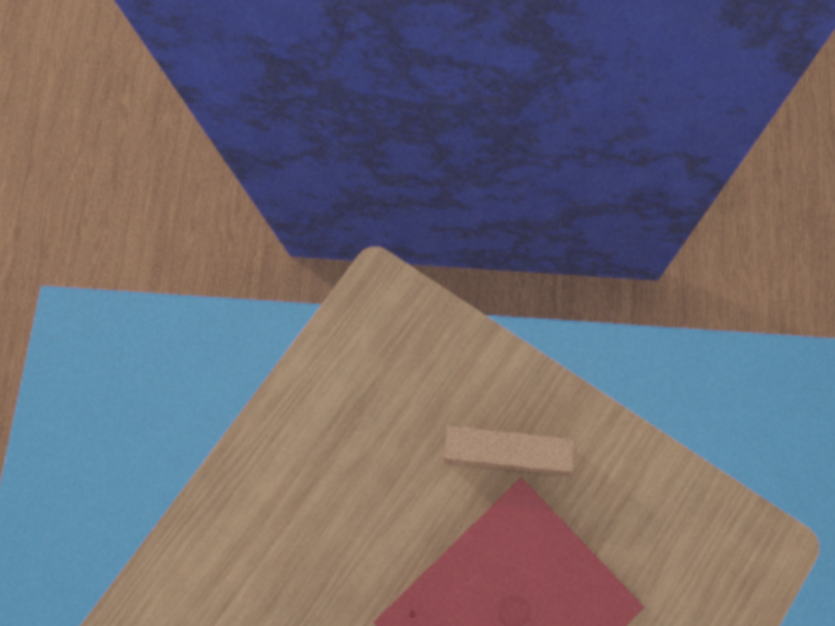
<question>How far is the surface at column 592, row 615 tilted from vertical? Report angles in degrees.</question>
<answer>approximately 90 degrees</answer>
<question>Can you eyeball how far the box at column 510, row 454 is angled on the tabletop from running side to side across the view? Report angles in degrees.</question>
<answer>approximately 7 degrees</answer>
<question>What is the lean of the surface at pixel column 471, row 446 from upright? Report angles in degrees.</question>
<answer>approximately 90 degrees</answer>
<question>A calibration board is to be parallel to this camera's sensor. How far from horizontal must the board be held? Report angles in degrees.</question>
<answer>approximately 15 degrees</answer>
